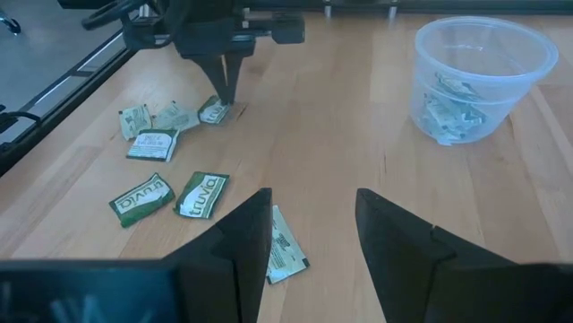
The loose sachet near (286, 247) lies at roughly 9 in from the camera.
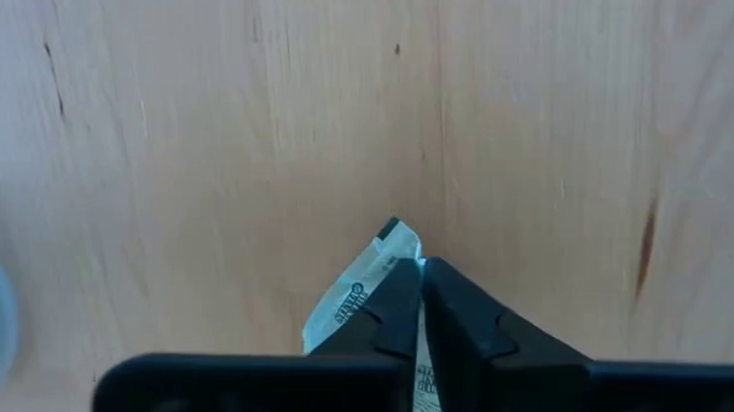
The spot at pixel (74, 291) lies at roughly 4 in from the camera.
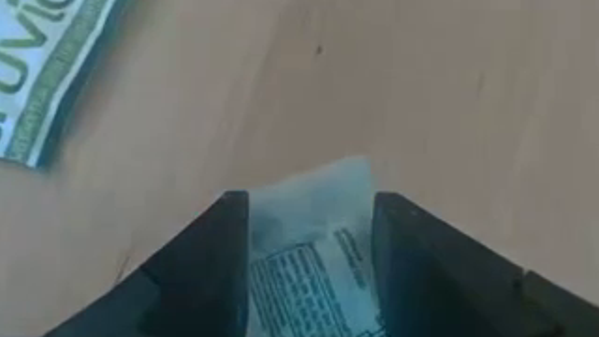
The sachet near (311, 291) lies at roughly 4 in from the camera.
